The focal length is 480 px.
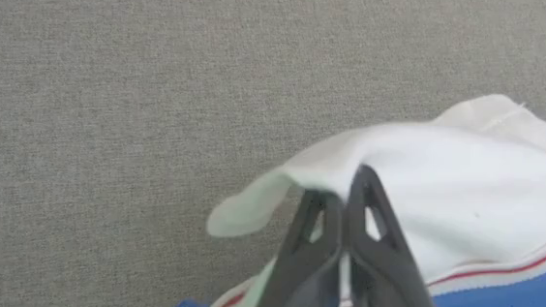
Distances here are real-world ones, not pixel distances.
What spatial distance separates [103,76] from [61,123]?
0.032 metres

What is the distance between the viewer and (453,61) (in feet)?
1.005

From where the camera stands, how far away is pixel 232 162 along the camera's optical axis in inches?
9.94

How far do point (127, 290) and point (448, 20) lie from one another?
266 mm

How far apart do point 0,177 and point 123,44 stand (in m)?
0.092

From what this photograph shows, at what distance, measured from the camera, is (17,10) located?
267 millimetres

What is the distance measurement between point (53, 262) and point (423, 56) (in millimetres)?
242

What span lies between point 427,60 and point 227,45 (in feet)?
0.427

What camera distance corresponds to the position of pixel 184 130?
25.5 cm

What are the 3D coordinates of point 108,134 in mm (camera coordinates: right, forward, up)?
(-82, 248, 10)

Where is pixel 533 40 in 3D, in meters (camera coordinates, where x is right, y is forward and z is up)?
(0.194, 0.330, 0.085)

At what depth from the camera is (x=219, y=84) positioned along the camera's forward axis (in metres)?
0.269

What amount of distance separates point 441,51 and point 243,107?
5.64 inches

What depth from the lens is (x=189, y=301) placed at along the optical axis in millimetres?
208

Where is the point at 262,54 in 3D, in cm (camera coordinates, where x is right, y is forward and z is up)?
(-0.6, 28.1, 5.9)

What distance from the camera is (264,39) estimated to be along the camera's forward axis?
287mm

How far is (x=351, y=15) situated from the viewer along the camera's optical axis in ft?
1.007

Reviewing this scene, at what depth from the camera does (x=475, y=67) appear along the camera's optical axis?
30.8cm
